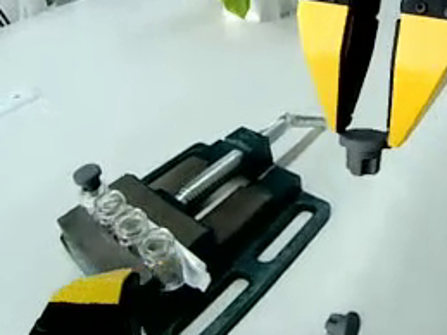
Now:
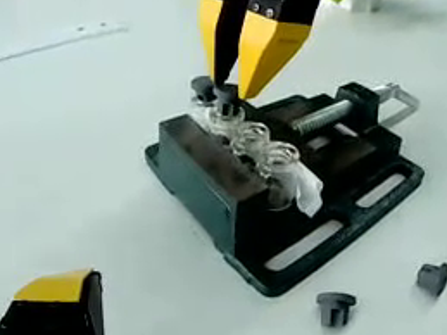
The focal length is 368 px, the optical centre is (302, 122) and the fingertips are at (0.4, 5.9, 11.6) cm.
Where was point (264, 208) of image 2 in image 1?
[161, 289]
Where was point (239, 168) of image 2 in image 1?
[127, 259]
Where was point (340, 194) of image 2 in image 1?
[240, 253]
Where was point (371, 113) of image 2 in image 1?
[266, 154]
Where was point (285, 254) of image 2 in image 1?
[195, 324]
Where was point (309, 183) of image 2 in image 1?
[191, 263]
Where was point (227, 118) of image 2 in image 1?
[108, 208]
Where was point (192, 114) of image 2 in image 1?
[84, 204]
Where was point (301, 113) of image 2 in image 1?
[190, 173]
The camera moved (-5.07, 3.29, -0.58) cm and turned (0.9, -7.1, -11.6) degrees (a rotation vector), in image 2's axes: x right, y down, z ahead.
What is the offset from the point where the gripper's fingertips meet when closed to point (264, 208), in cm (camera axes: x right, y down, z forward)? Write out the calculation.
Same point in image 1: (161, 289)
Lens distortion: too large to triangulate
Depth ≈ 17.4 cm
Right of the camera = (x - centre x) * depth / focal length = (264 - 302) * 17.4 / 368 = -1.8 cm
Down from the camera = (y - centre y) * depth / focal length = (208 - 122) * 17.4 / 368 = 4.1 cm
From the fingertips = (right, down, depth) - fingertips = (-1.8, 4.1, 17.4) - (0.4, 5.9, 11.6) = (-2.2, -1.8, 5.8) cm
Between the fingers? no
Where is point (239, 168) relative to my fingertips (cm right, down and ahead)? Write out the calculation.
Same point in image 1: (127, 259)
Lens distortion: too large to triangulate
Depth ≈ 17.8 cm
Right of the camera = (x - centre x) * depth / focal length = (239 - 302) * 17.8 / 368 = -3.0 cm
Down from the camera = (y - centre y) * depth / focal length = (168 - 122) * 17.8 / 368 = 2.2 cm
From the fingertips = (right, down, depth) - fingertips = (-3.0, 2.2, 17.8) - (0.4, 5.9, 11.6) = (-3.4, -3.7, 6.2) cm
Between the fingers? no
